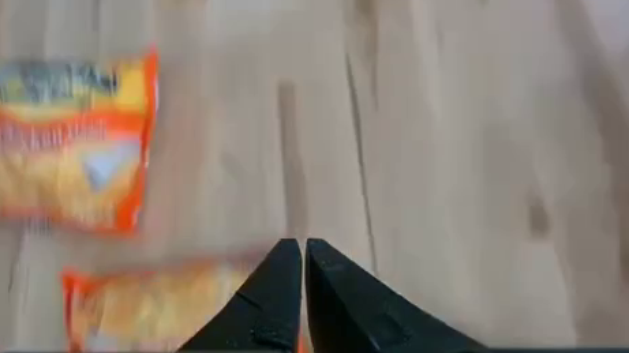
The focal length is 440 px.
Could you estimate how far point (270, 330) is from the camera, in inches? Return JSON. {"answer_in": 2.4}
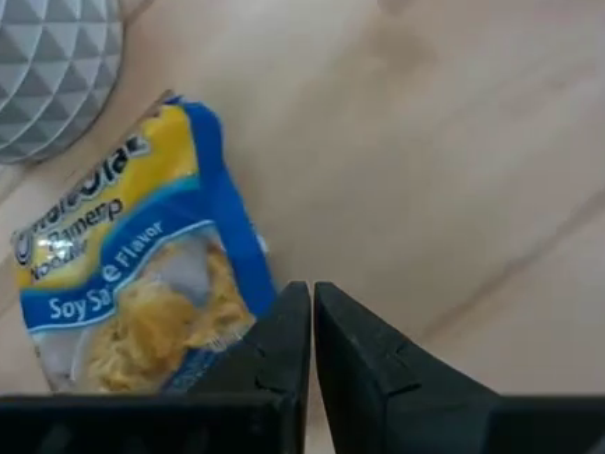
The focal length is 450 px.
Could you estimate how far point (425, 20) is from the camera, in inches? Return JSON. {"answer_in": 7.5}
